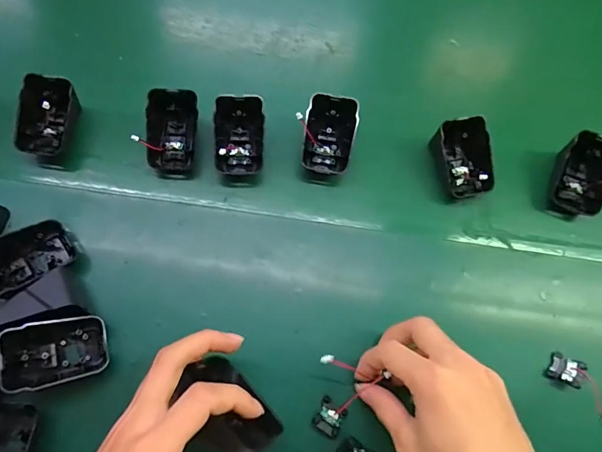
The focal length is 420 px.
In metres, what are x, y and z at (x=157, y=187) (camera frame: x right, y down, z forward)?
(-0.131, -0.035, 0.379)

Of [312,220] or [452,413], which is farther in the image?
[312,220]

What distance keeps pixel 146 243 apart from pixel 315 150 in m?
0.17

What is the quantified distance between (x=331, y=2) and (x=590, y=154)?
3.840ft

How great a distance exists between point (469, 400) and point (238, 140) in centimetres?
27.4

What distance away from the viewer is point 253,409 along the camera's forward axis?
0.26 meters

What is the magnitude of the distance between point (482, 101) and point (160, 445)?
4.786 ft

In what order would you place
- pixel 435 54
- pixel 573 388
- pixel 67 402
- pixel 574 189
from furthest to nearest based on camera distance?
pixel 435 54 → pixel 574 189 → pixel 573 388 → pixel 67 402

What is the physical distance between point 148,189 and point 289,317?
17.1 centimetres

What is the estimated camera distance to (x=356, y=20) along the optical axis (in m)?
1.41

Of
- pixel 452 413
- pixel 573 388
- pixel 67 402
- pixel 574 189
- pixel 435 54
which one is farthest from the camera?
pixel 435 54

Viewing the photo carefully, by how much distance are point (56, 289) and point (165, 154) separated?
148 mm

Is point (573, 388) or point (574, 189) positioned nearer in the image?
point (573, 388)

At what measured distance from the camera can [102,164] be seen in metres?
0.39

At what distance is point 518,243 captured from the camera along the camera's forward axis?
0.39 metres

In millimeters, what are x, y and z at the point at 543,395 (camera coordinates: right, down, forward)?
(190, 133, 348)

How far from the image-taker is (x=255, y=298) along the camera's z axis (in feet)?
1.14

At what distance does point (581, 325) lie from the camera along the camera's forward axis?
1.189ft

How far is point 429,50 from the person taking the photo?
1.43 metres

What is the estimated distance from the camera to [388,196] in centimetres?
40.1

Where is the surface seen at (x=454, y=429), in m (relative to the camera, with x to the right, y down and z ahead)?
(0.085, 0.113, 0.243)

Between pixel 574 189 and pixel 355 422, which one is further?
pixel 574 189

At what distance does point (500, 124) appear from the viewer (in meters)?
1.39
